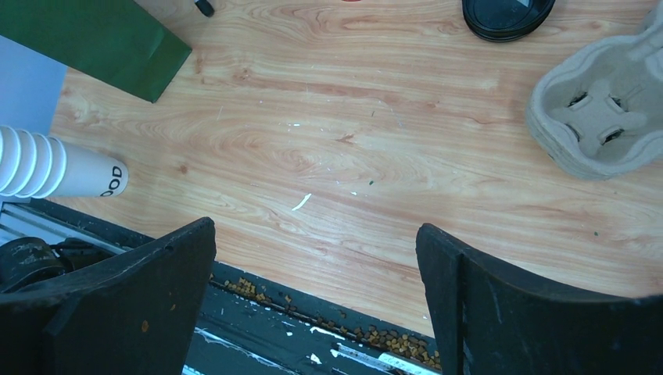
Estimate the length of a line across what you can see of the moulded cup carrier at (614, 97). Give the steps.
Physical size ≈ 10.7 cm
Edge pixels: (584, 47), (653, 160)
Apparent size = √((653 − 584)² + (160 − 47)²) = 132 px
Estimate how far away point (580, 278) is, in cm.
33.1
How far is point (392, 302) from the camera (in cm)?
38.9
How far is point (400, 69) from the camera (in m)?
0.420
